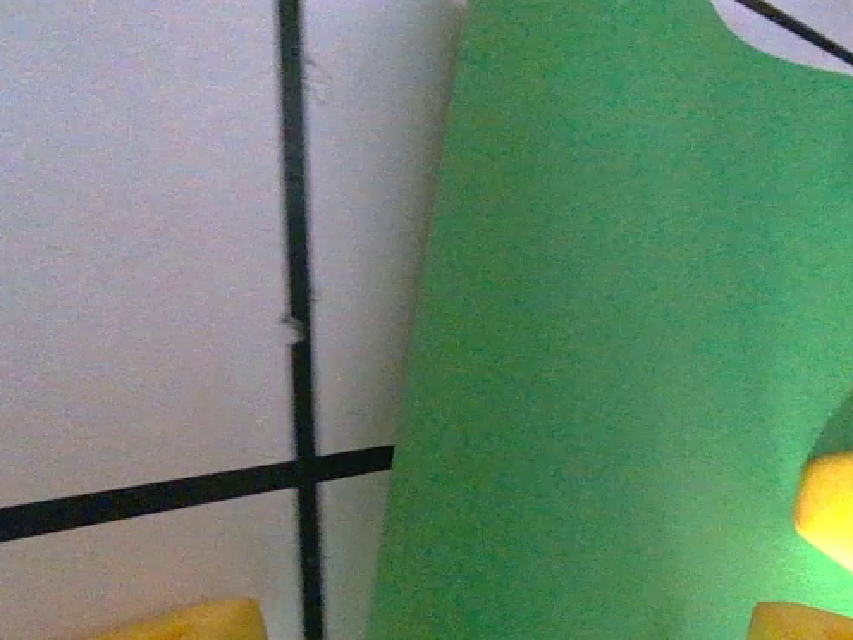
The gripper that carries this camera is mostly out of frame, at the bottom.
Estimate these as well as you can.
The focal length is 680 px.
The green sheet at pixel [644, 338] is positioned to the gripper's right.
Projected onto the approach axis, the distance from the fingertips to the green sheet at pixel [644, 338] comes to 46 mm.
According to the wrist camera, the green sheet at pixel [644, 338] sits relative to the claw's center line at 25 mm up.
